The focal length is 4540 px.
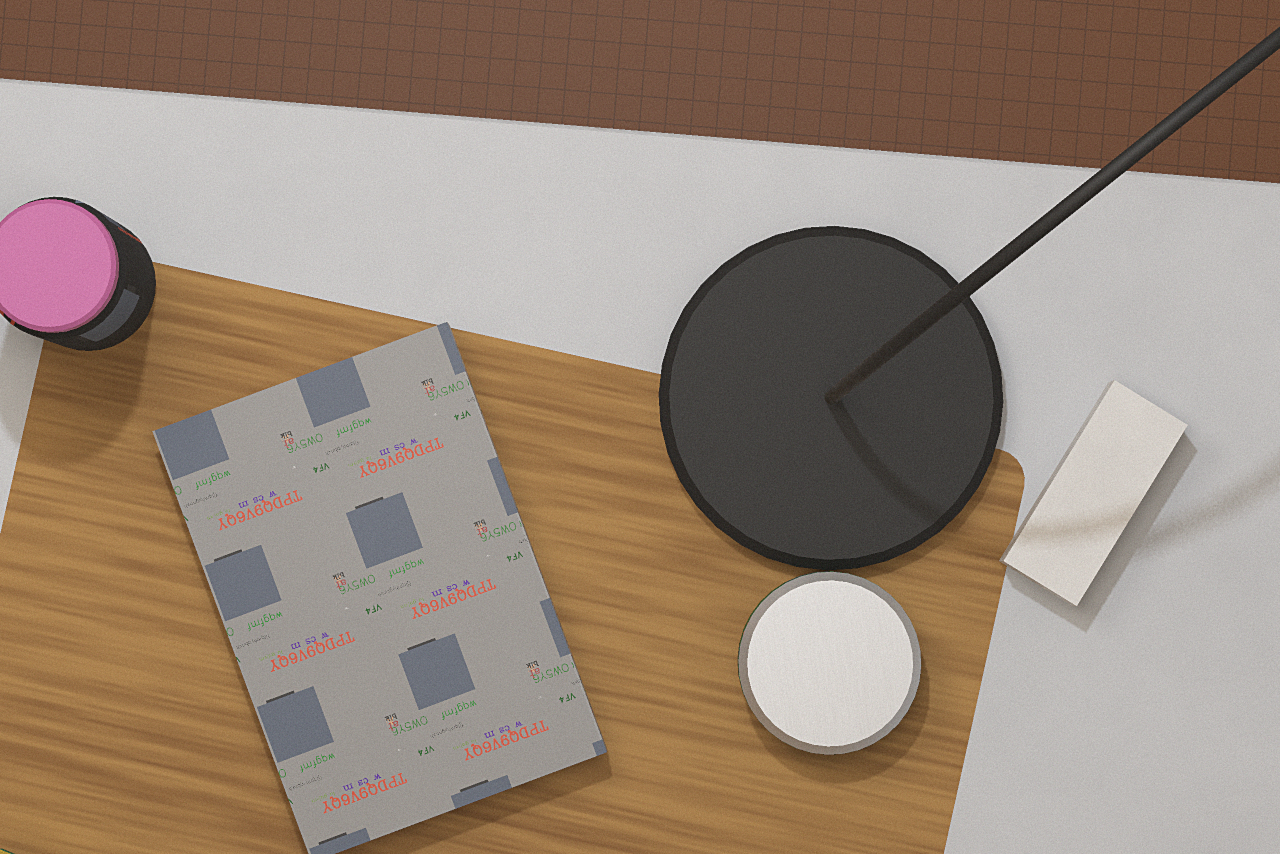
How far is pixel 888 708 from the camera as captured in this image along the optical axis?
2106 millimetres

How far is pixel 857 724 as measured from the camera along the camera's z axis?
6.910 ft

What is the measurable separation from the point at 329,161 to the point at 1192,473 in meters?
0.434

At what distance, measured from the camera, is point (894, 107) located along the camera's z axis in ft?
9.687

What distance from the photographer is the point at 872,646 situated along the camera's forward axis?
210.7cm

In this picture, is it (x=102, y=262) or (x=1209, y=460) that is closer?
(x=102, y=262)

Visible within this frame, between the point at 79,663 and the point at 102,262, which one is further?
the point at 79,663

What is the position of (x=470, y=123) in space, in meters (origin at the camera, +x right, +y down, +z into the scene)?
(-0.080, -0.144, 2.150)

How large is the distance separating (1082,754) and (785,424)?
0.690 feet

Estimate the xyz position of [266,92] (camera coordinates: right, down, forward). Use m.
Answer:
(-0.243, -0.218, 2.954)

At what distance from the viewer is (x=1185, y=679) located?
7.027 feet

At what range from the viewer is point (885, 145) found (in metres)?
2.952

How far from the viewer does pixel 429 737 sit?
211.5 cm

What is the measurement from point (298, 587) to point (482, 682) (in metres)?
0.097

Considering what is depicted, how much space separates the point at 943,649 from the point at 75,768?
41.4 cm

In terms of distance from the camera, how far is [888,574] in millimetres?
2143
